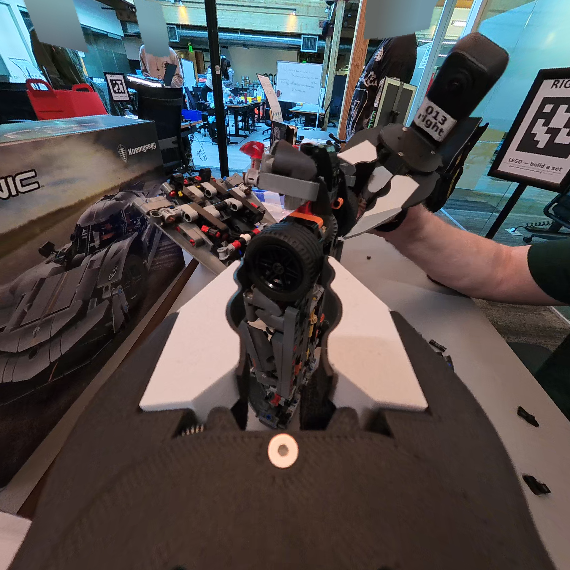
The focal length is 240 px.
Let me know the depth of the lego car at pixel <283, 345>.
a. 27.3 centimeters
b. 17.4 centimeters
b
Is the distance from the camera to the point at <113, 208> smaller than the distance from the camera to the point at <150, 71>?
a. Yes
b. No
a
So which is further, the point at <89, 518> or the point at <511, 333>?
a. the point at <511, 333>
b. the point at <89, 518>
a
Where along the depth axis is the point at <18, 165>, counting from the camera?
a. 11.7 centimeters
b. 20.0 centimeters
b
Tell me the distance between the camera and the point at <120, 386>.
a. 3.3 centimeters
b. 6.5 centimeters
b
